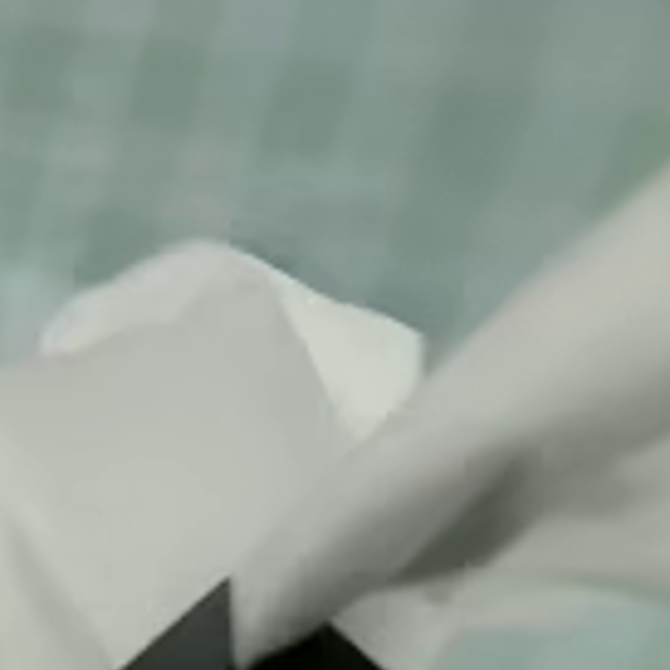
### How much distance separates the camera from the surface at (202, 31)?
Maybe 0.507 m.

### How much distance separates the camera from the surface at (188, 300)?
Maybe 0.503 m.

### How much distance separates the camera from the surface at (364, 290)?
Maybe 0.474 m.

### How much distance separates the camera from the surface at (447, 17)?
Maybe 0.458 m.

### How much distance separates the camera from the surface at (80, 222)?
Maybe 0.534 m.

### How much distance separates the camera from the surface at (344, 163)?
Maybe 0.477 m.

